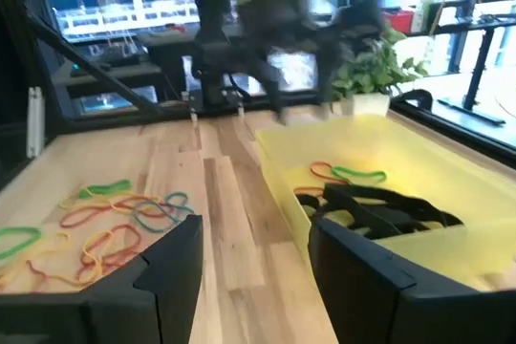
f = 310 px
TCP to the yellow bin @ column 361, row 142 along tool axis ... 0.346 m.
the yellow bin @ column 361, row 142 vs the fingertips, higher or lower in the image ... Higher.
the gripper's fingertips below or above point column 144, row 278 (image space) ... Above.
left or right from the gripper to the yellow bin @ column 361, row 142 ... Right.
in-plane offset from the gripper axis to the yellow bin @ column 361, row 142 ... Right 0.183 m and down 0.063 m.
